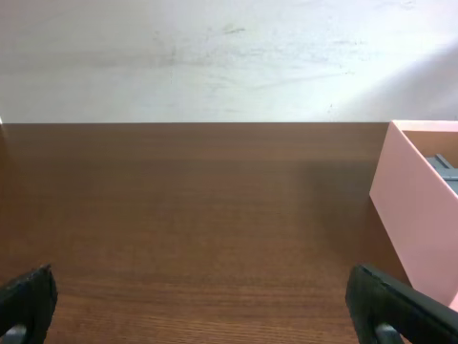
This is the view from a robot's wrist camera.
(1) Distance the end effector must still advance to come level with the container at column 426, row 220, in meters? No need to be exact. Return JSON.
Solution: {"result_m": 0.15}
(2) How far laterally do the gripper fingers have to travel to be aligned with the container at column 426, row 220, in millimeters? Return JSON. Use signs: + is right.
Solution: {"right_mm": 192}
